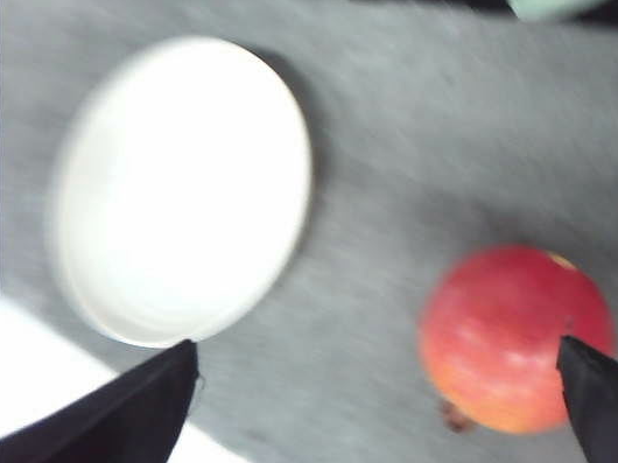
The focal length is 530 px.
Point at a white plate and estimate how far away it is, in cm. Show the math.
Location: (183, 173)
Endpoints: (123, 339), (238, 46)
Span in the image = √((238 − 123)² + (339 − 46)²) = 315 px
Actual span ≈ 20.0 cm
Distance = focal length × actual span / span in the image = 530 × 20.0 / 315 = 33.7 cm
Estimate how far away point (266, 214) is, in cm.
33.6
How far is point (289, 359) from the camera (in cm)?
31.7
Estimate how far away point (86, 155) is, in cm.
37.9
